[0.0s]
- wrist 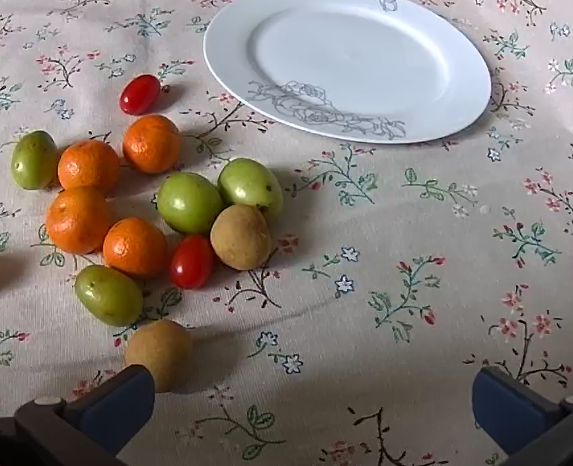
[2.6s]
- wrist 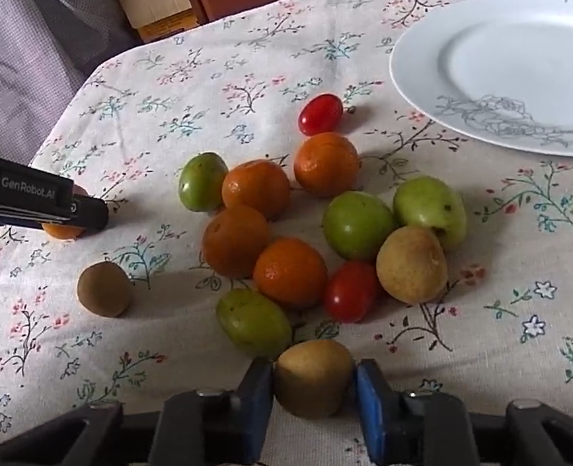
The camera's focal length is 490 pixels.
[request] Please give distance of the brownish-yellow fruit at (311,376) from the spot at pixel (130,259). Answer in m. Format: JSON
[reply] {"answer_m": 0.154}
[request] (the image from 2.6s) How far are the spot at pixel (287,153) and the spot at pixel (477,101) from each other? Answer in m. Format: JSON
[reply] {"answer_m": 0.114}
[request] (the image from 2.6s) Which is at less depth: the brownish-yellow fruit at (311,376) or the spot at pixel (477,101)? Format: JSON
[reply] {"answer": "brownish-yellow fruit at (311,376)"}
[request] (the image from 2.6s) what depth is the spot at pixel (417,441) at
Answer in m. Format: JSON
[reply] {"answer_m": 0.089}
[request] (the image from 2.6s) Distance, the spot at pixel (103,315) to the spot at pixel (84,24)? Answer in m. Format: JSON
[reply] {"answer_m": 0.506}
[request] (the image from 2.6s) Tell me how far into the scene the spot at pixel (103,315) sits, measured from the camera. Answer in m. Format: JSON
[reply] {"answer_m": 0.227}
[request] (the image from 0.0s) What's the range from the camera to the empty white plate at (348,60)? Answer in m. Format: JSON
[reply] {"answer_m": 0.338}
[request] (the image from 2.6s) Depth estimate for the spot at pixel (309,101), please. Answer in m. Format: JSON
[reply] {"answer_m": 0.314}
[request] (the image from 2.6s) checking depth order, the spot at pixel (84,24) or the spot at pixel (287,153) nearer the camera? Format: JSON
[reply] {"answer": "spot at pixel (287,153)"}
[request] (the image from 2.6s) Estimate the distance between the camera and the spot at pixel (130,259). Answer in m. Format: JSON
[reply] {"answer_m": 0.257}
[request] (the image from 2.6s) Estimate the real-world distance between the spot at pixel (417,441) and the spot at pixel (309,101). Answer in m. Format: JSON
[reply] {"answer_m": 0.259}
